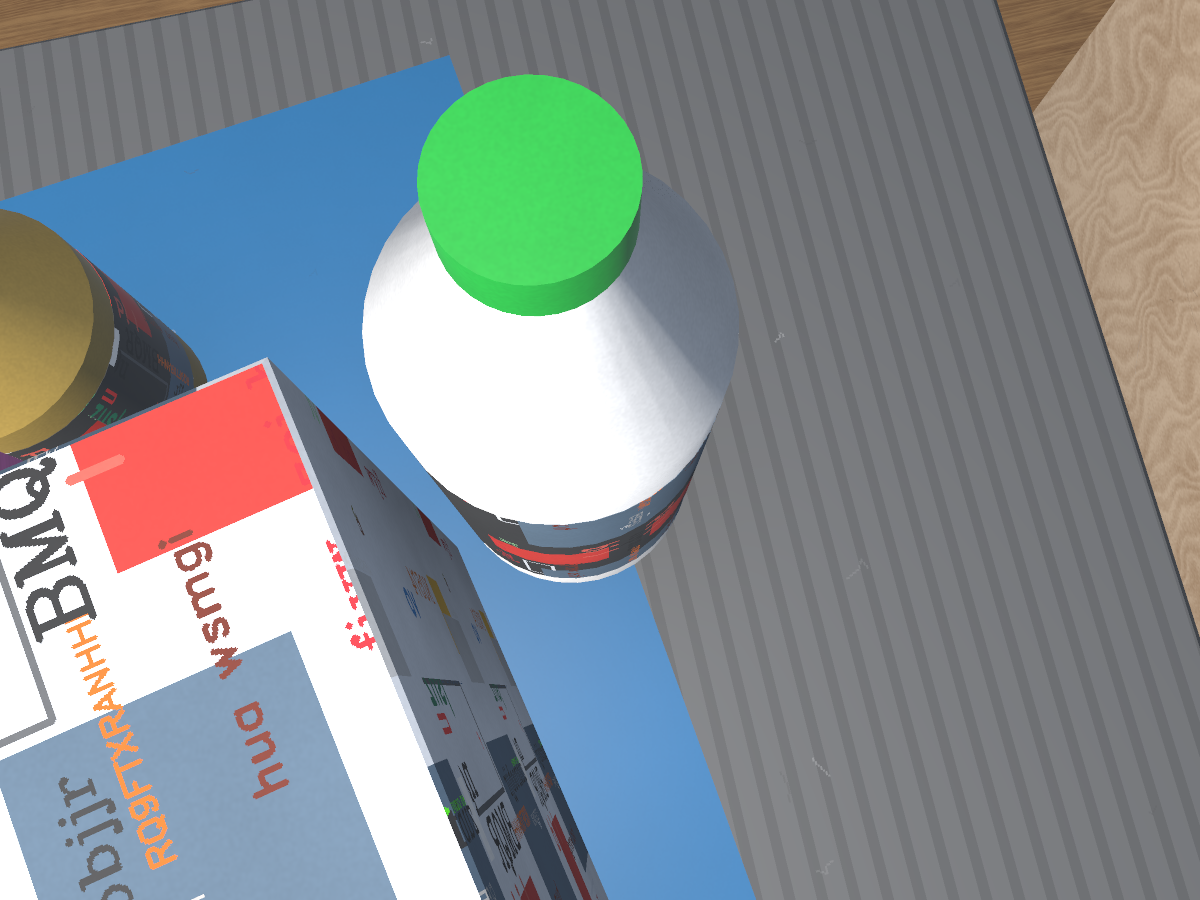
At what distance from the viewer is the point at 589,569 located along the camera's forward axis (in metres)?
0.322

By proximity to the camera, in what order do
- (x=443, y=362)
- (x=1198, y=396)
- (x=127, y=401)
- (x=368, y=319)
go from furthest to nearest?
(x=1198, y=396) → (x=127, y=401) → (x=368, y=319) → (x=443, y=362)

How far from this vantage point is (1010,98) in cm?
38.6

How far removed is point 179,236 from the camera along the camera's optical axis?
0.378 meters

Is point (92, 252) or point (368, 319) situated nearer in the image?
point (368, 319)

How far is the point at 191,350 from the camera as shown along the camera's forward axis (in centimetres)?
36.8

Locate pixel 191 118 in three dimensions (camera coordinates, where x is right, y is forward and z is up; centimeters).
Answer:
(-13.2, 38.6, 10.7)

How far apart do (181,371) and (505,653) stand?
124 mm

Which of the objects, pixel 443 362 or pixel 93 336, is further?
pixel 93 336

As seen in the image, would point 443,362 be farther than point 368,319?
No

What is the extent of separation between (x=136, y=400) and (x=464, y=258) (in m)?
0.188

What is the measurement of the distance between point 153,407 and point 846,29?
0.999 ft

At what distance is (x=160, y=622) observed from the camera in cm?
14.8

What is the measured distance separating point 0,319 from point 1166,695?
1.065 feet

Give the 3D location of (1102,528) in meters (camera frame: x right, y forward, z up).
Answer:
(0.150, 0.359, -0.023)

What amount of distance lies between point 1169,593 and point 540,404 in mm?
246

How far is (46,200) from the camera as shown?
1.248ft

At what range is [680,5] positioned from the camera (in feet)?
1.291

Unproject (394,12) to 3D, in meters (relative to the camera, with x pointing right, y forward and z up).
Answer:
(-0.067, 0.393, 0.144)

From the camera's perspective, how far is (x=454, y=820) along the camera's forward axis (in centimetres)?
14.4

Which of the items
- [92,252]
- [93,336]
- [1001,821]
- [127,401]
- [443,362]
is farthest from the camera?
[92,252]

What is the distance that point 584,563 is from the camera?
1.004 feet

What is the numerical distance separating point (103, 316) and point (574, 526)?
134mm
